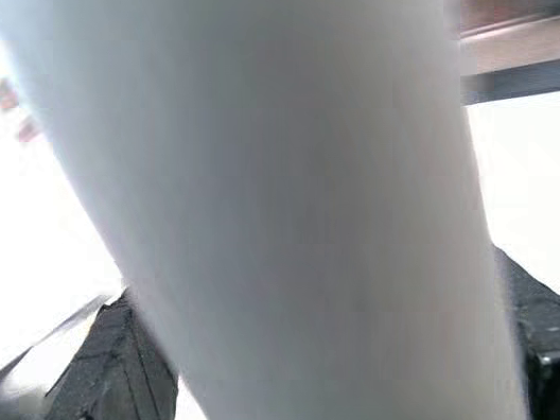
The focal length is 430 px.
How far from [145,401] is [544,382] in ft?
0.192

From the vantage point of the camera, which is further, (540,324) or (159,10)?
(540,324)

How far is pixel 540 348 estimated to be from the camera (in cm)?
5.9

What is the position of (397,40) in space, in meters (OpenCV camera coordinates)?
(0.013, -0.019, 0.049)

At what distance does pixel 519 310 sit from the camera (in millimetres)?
66

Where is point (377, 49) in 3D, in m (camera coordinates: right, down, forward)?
(0.010, -0.017, 0.048)

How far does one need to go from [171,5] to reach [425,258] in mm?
41

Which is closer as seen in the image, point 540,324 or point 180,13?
point 180,13

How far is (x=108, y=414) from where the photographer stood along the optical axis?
0.058m

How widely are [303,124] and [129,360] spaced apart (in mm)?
46

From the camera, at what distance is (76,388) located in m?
0.059

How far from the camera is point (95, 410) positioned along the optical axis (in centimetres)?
5.6

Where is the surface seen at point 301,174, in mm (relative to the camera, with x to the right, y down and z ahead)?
(2, -4, 48)

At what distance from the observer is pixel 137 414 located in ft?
0.215

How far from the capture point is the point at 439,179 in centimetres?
5.4

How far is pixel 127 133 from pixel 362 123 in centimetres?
2.6

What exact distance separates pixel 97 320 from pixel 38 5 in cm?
5.0

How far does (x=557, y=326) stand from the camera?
0.062m

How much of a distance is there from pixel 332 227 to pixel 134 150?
2.4cm

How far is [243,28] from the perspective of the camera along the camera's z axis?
0.144 ft
